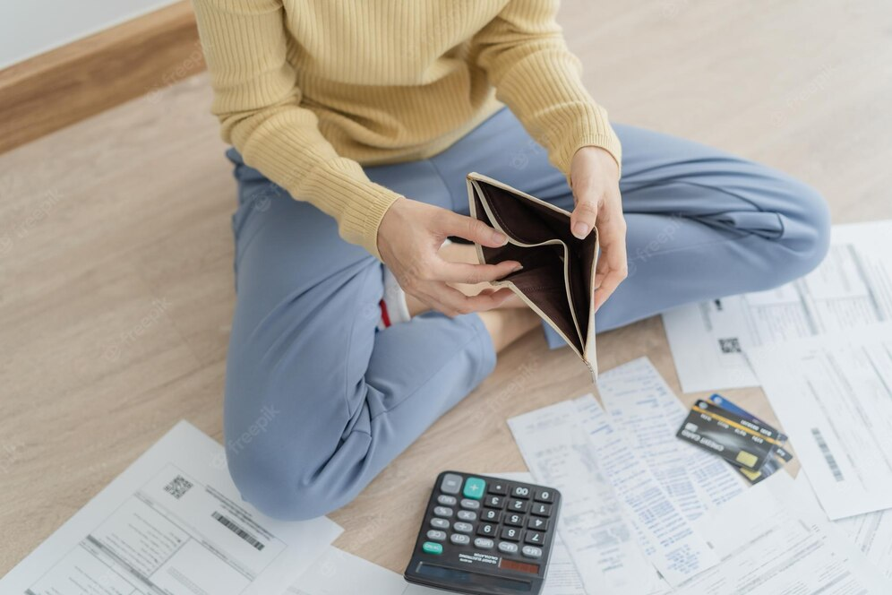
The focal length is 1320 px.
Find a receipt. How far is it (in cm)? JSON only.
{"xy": [660, 442], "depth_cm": 113.7}
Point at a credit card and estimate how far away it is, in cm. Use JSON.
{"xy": [728, 435], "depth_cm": 113.4}
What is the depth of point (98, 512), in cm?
113.0
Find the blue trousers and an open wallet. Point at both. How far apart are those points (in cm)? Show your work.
Blue trousers: at (434, 360), depth ≈ 110.6 cm
Open wallet: at (541, 259), depth ≈ 100.9 cm
Gap across the image ≈ 11.6 cm
Depth gap = 110.6 - 100.9 = 9.7 cm
Total distance = √(gap across the image² + depth gap²) = √(11.6² + 9.7²) = 15.1 cm
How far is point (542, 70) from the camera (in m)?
1.097
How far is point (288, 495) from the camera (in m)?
1.060
